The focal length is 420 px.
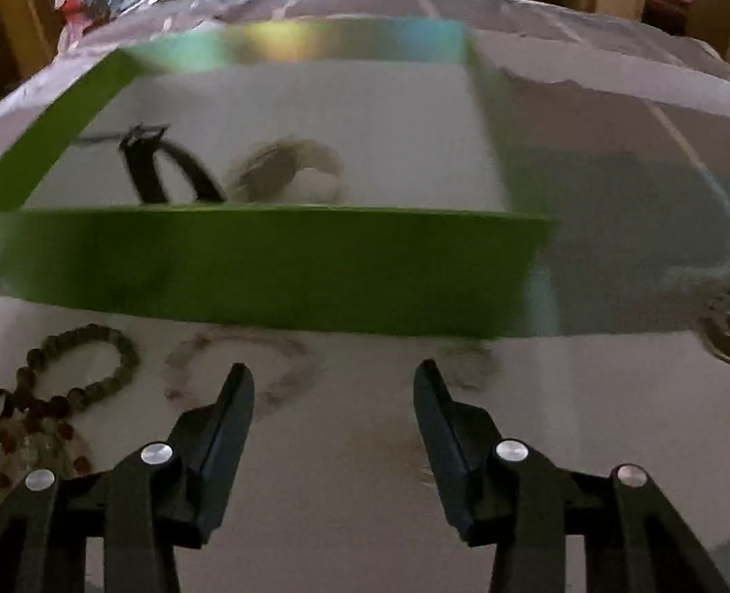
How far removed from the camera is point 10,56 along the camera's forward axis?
2001 mm

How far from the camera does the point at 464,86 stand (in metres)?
0.248

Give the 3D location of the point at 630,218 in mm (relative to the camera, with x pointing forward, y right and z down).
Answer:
(231, 173, -47)

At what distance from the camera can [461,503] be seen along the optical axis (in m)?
0.074

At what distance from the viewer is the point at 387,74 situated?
0.265m

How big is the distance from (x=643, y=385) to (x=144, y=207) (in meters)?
0.224

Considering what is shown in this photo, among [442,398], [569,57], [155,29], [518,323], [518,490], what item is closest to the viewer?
[518,490]

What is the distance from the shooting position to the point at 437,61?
266 mm

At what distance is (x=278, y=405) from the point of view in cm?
16.6

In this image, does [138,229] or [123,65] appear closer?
[138,229]

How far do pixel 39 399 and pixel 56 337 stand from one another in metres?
0.035

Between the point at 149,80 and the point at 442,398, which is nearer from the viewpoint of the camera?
the point at 442,398

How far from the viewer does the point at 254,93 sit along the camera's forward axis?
271mm

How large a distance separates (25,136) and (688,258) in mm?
423

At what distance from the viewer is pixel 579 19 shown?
0.503m

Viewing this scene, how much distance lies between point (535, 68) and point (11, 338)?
47.9cm

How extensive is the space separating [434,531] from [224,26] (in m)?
0.333

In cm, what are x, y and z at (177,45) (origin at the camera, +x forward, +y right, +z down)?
(25.8, -14.3, -19.2)

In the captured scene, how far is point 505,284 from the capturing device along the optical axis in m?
0.149

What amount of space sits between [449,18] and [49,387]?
57.1 centimetres

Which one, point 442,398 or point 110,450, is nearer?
point 442,398

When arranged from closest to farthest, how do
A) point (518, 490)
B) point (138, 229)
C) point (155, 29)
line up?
point (518, 490)
point (138, 229)
point (155, 29)

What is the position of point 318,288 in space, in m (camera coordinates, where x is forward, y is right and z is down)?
(0.157, -0.017, -0.003)
